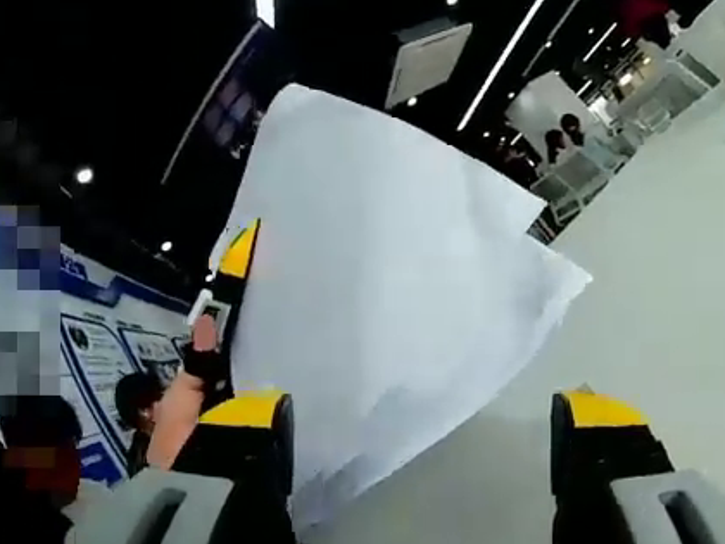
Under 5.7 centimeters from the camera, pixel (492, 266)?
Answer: no
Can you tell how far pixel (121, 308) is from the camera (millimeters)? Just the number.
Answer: 2578
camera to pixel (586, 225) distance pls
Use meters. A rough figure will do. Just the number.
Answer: 0.55
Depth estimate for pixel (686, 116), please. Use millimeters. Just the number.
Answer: 566
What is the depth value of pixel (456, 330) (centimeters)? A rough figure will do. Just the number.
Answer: 14
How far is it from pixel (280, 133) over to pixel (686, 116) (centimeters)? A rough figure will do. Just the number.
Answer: 94
